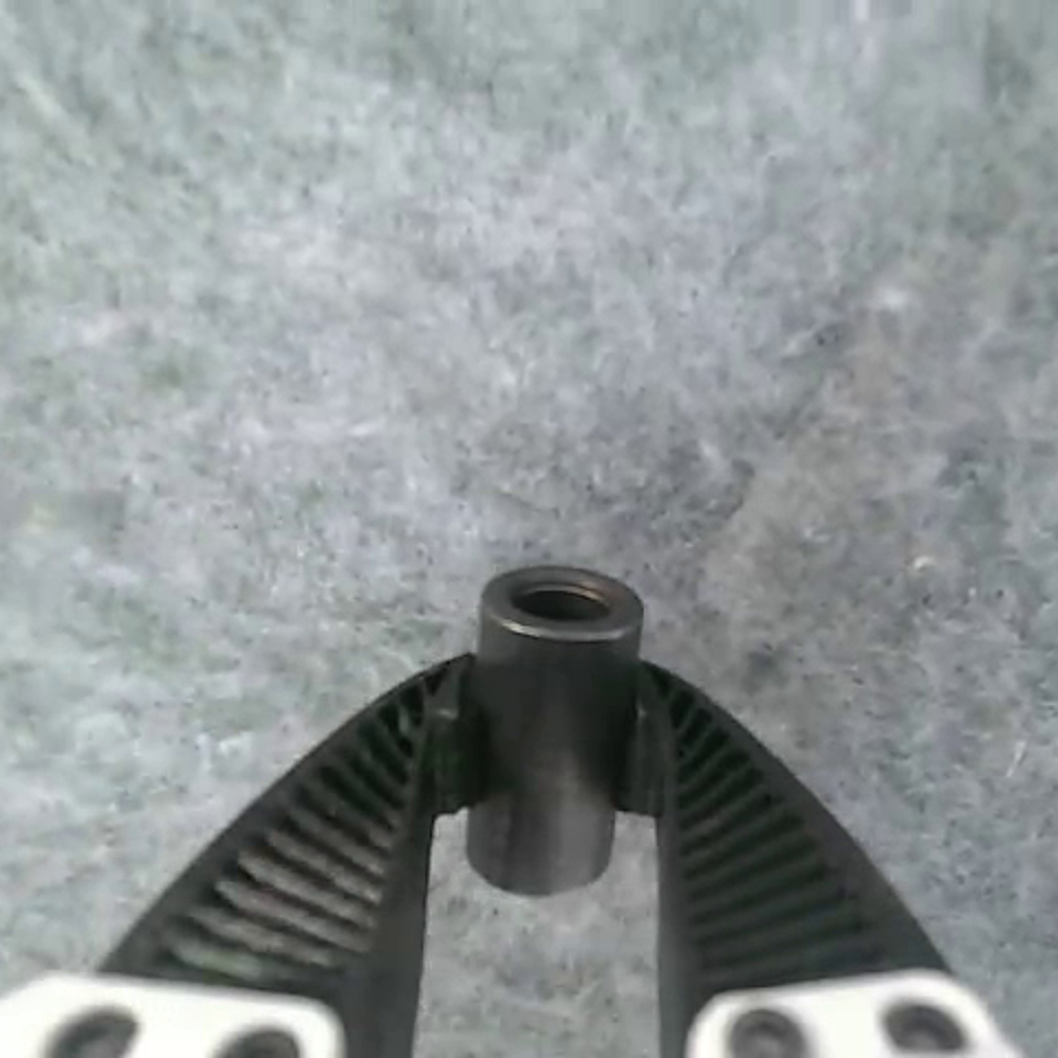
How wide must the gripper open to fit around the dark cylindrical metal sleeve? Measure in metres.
Around 0.017 m, I'd say.
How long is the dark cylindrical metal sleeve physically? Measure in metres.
Best guess, 0.039 m.
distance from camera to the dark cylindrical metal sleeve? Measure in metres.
It's 0.109 m away.
